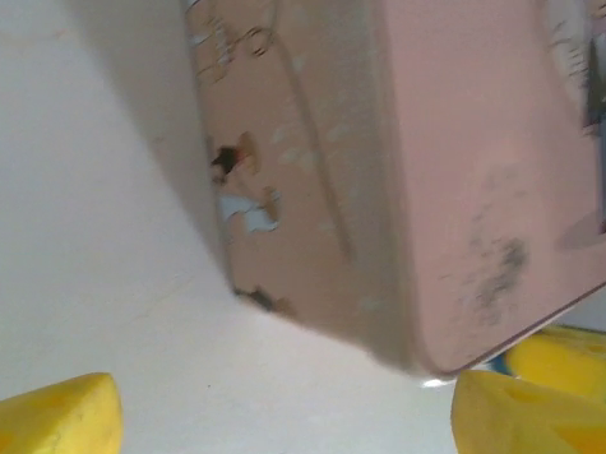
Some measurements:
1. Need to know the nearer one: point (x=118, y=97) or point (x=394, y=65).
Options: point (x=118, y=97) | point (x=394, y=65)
point (x=394, y=65)
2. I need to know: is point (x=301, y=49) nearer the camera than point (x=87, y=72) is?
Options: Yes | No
Yes
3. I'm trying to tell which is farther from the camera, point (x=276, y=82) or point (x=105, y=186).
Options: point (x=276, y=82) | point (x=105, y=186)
point (x=105, y=186)
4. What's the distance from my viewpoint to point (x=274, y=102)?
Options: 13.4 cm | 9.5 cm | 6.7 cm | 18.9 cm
13.4 cm
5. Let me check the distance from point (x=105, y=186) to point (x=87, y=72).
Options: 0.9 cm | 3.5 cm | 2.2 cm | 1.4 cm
3.5 cm
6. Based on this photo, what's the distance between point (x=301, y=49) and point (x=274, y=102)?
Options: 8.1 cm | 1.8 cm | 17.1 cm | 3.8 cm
1.8 cm
